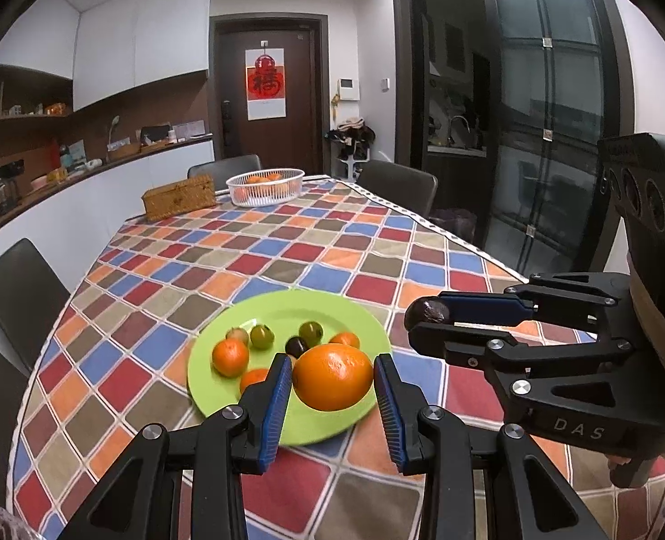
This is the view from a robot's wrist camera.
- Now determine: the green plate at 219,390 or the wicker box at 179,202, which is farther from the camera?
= wicker box
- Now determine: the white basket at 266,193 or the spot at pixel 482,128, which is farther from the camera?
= spot at pixel 482,128
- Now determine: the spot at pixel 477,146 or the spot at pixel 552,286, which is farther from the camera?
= spot at pixel 477,146
